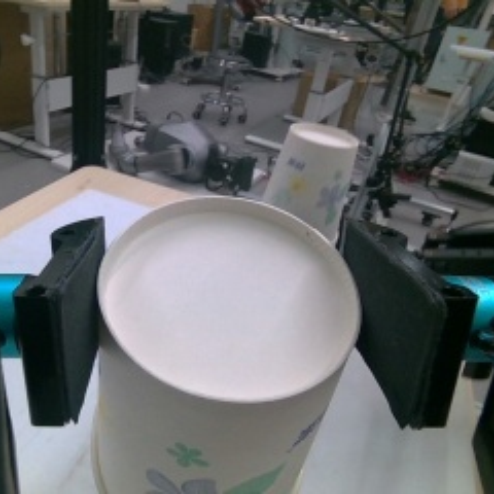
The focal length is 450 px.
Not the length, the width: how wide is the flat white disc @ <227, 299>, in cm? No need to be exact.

5 cm

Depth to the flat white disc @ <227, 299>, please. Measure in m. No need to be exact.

0.09 m

